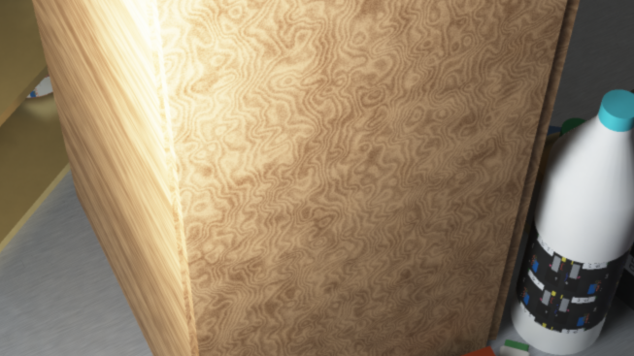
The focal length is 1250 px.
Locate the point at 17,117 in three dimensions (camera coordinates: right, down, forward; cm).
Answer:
(-32.4, -6.5, 134.8)

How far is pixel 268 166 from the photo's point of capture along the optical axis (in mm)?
811

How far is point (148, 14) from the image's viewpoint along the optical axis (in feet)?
2.200

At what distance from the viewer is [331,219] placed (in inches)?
35.26

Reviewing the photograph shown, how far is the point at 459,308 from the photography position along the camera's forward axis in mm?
1103

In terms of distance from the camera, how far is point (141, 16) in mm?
686

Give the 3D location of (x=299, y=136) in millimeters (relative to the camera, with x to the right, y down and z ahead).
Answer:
(-11, -27, 803)

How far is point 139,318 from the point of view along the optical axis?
1181 millimetres

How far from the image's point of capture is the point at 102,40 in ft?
2.709

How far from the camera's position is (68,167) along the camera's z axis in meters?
1.315

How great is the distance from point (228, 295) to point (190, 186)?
5.63 inches

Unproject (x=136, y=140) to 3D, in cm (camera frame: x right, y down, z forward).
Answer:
(-12.2, -2.6, 84.3)

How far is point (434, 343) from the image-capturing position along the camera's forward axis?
3.716ft
